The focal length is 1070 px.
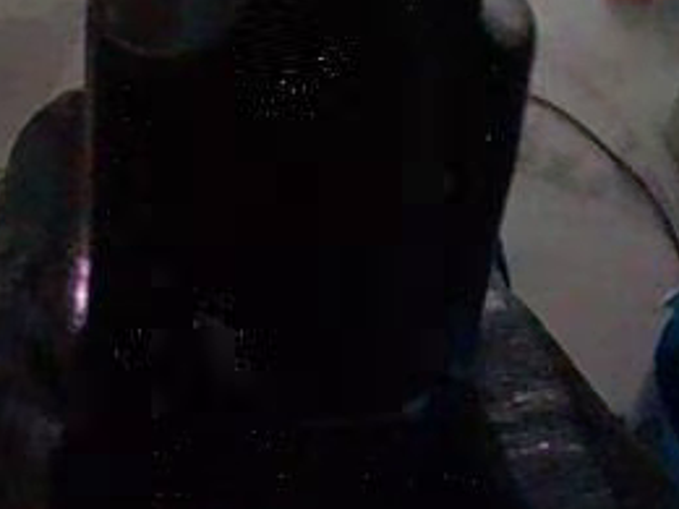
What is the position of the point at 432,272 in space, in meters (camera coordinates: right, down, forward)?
(0.005, 0.001, 0.061)

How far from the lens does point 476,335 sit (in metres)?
0.068

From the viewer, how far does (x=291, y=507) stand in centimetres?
6.8

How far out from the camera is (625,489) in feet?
0.209

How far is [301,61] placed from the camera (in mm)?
55

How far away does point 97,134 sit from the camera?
0.195 ft

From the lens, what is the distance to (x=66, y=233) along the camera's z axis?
0.247ft

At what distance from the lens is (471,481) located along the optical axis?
0.066 meters

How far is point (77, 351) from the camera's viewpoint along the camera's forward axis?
6.7cm

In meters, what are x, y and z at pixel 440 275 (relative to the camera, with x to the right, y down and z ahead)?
(0.005, 0.001, 0.061)

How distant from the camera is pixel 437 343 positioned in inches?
2.52

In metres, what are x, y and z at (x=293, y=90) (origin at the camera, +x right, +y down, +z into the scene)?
(-0.002, -0.009, 0.055)
